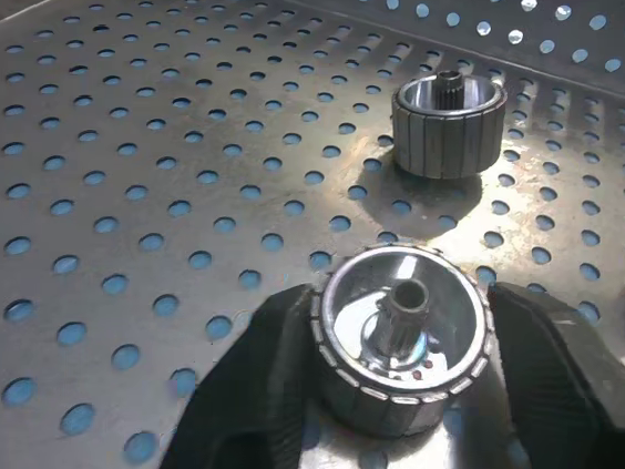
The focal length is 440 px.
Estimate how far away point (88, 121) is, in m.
0.148
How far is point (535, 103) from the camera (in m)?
0.188
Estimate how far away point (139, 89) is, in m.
0.163
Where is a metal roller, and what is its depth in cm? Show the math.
Location: (447, 112)
Endpoints: (393, 124), (502, 124)
Apparent size = 502 − 393 = 109 px
Physical size ≈ 3.5 cm
Distance = focal length × physical size / apparent size = 440 × 3.5 / 109 = 14.1 cm
